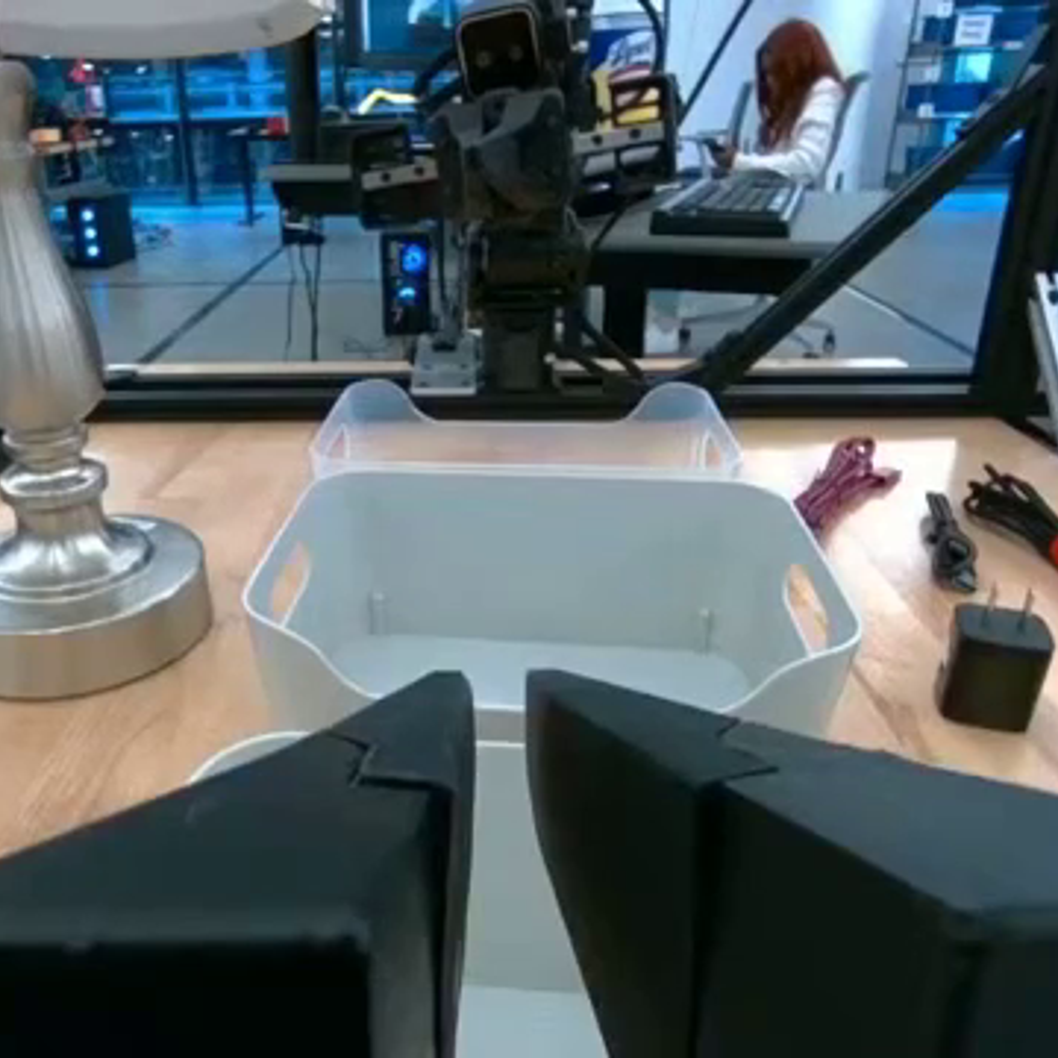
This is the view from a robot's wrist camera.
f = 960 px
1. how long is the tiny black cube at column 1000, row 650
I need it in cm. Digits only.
4.8
